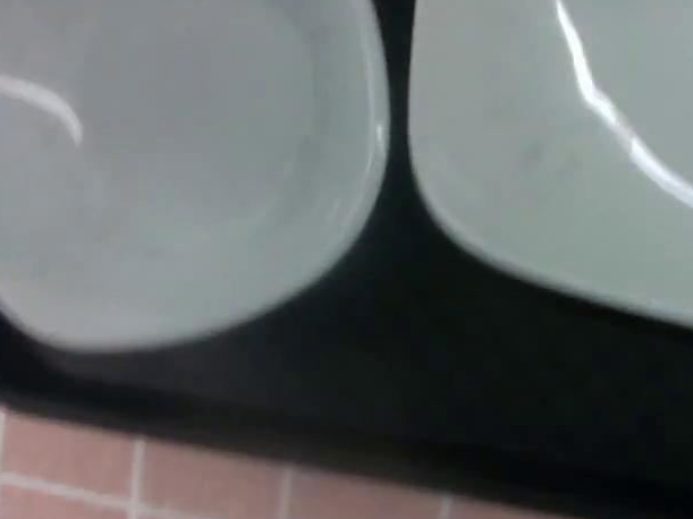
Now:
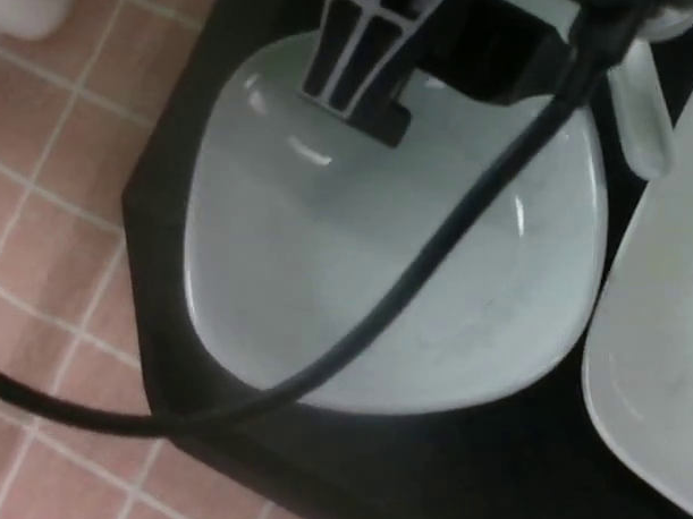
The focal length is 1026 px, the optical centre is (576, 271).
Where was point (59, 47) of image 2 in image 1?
out of view
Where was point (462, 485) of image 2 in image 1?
[340, 351]
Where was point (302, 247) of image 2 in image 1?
[65, 143]
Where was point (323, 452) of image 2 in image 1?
[177, 366]
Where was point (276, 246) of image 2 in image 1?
[32, 151]
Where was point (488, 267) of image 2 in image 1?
[282, 96]
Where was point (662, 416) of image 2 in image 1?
[529, 198]
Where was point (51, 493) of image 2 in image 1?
out of view
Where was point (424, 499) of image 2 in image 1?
[304, 379]
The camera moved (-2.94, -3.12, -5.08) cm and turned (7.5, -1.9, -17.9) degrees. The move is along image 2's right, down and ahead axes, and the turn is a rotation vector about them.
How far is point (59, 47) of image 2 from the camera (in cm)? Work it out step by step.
In image 1: out of view, so can't triangulate
Estimated depth ~ 39.6 cm
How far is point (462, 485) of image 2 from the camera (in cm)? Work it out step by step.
In image 1: (340, 351)
Lens distortion: small
Corrected for the turn = (340, 351) rotated by (-7.5, 1.9, 17.9) degrees = (338, 413)
Disparity in x = 338 - 462 = -124 px
Pixels from centre = 338 - 576 = -238 px
Depth = (focal length * move right - pixels from centre * move ahead) / disparity = (1026 * (-2.94) - (-238) * (-5.08)) / (-124) = (-3016.44 - 1209.04) / (-124) = -4225.48 / (-124) = 34.1 cm
